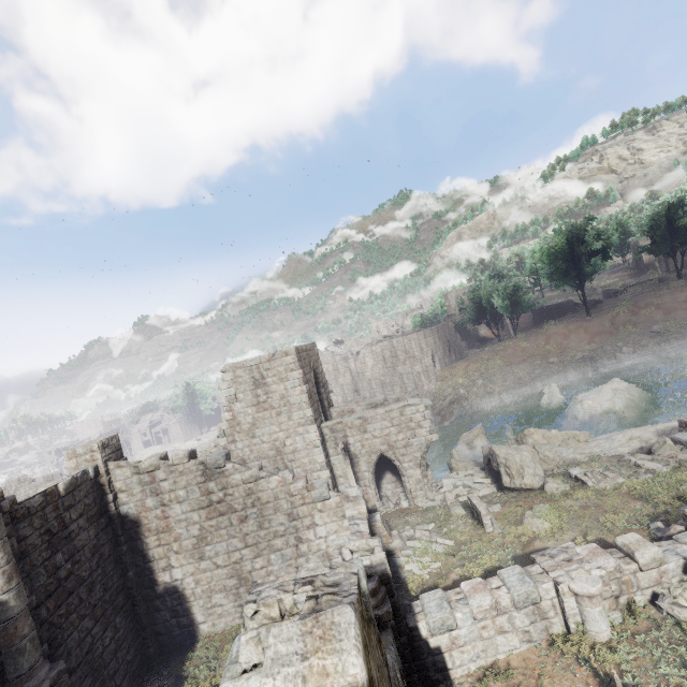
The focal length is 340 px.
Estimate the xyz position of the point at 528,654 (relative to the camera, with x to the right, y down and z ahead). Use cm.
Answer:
(467, 785, 867)

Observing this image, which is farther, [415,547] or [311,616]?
[415,547]

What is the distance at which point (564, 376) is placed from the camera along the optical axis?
3712 centimetres

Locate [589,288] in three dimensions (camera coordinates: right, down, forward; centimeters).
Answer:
(5119, -1149, 7138)

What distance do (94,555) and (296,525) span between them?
22.8 ft

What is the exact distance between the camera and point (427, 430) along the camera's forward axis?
18.4m

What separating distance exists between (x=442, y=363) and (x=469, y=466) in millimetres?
30523

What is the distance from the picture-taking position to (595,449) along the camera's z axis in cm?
1750

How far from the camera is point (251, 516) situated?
13344 mm

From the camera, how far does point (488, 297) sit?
5344cm

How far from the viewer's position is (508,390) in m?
38.5

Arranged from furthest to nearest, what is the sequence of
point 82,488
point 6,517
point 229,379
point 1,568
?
point 229,379 → point 82,488 → point 6,517 → point 1,568

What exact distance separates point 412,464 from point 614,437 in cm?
1055

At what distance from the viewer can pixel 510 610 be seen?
879 cm

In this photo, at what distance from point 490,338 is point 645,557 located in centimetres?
5896

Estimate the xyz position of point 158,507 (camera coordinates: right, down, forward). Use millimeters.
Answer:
(-7138, 6311, 13242)

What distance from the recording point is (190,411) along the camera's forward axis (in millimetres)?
76250

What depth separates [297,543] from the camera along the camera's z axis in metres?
13.4

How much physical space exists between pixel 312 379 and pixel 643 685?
16007 mm

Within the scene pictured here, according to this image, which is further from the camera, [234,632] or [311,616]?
[234,632]

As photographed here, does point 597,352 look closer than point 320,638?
No

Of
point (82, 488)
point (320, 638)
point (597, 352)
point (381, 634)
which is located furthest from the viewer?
point (597, 352)

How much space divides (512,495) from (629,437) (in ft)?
24.4
